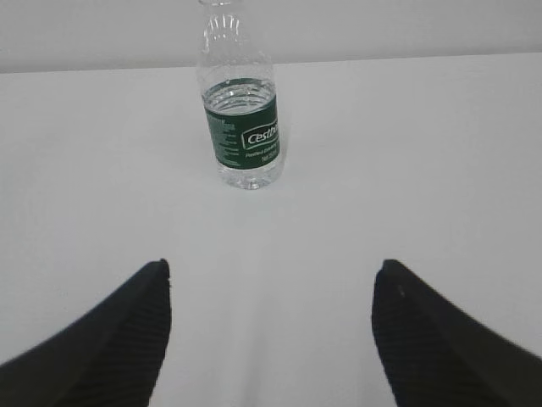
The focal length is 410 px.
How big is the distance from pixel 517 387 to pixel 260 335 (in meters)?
0.218

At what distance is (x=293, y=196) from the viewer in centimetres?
36.5

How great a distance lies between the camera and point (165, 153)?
427 mm

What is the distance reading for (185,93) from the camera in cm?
51.2

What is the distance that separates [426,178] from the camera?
36.4 centimetres

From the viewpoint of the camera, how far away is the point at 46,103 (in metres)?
0.522

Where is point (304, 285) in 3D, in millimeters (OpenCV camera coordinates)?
(22, 68, 293)

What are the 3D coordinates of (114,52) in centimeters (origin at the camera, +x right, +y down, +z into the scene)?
(-22.5, -19.4, 59.6)

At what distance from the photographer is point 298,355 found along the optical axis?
25.4cm

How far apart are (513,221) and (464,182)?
5.2 cm

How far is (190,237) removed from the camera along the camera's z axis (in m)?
0.339

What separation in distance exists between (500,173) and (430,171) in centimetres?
5.6

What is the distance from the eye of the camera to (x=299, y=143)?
16.62 inches

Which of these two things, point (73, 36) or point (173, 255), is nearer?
point (173, 255)

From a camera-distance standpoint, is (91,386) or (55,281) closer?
(91,386)

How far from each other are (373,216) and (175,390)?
0.629ft

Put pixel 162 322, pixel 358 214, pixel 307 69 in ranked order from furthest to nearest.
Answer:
pixel 307 69
pixel 358 214
pixel 162 322

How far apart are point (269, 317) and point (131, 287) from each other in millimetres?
192

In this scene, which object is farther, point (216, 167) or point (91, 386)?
point (216, 167)

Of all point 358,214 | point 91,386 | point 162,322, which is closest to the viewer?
point 91,386

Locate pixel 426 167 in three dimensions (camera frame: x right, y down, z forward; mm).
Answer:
(138, -19, 374)

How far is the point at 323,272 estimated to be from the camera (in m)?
0.300

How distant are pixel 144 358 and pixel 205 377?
6.81 inches
